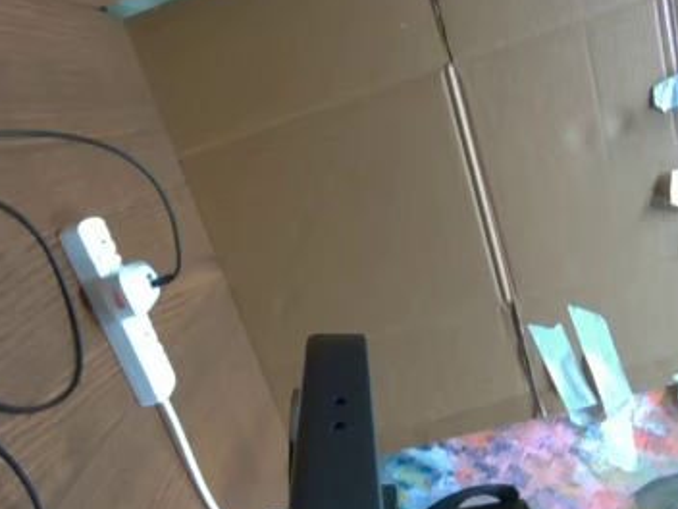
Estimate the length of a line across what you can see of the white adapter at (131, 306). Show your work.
Actual size: about 20.4 cm
Edge pixels: (88, 218), (172, 389)
Apparent size = sqrt((172 - 88)^2 + (389 - 218)^2) = 191 px
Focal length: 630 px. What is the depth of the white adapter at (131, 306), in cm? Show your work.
Depth = focal length * actual size / apparent size = 630 * 20.4 / 191 = 67.3 cm
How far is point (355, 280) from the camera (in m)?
1.021
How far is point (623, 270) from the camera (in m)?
0.978
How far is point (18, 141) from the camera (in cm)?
59.7
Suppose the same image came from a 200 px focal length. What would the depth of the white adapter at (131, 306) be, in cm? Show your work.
Depth = focal length * actual size / apparent size = 200 * 20.4 / 191 = 21.4 cm
